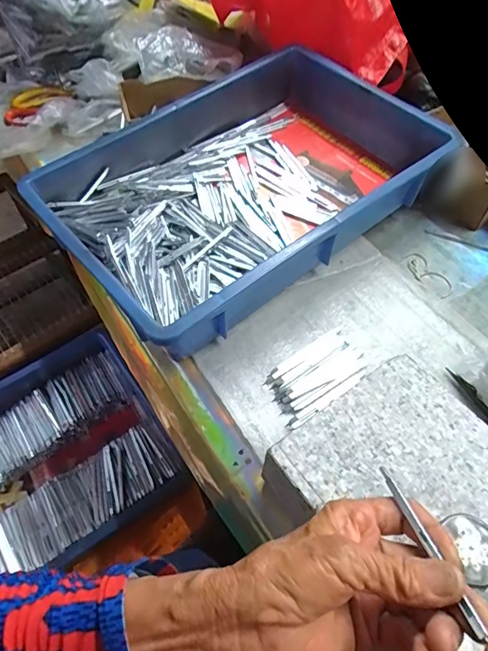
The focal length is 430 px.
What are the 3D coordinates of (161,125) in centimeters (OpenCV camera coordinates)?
(-10.4, -25.2, 54.8)

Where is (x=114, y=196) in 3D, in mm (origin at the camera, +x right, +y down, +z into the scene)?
(-160, -160, 538)

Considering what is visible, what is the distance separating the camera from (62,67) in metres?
0.78

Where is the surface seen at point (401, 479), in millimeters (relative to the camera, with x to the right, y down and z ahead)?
(107, 104, 295)

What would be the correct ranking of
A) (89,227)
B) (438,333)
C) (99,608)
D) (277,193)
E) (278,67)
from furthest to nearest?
(278,67) → (277,193) → (89,227) → (438,333) → (99,608)

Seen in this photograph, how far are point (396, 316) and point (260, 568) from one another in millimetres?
329

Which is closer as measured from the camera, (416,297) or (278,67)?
(416,297)

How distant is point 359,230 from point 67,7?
0.56m

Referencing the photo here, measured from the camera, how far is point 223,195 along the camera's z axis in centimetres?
55.2

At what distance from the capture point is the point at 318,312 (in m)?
0.47

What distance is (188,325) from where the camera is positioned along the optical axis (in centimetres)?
36.7

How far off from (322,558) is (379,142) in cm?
56.2

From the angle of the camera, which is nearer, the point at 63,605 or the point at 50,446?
the point at 63,605

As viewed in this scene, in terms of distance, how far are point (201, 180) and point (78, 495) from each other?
0.45 m

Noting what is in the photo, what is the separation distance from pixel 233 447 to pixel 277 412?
51 mm

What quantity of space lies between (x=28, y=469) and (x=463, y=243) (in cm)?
67.7

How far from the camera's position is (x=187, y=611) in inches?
8.29

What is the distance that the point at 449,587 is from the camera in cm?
19.3

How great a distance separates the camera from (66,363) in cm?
68.6

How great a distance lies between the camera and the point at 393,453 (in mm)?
305

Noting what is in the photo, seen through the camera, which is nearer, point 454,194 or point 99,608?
point 99,608

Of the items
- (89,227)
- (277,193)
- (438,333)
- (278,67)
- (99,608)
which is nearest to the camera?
(99,608)

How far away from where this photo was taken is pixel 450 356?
0.44m
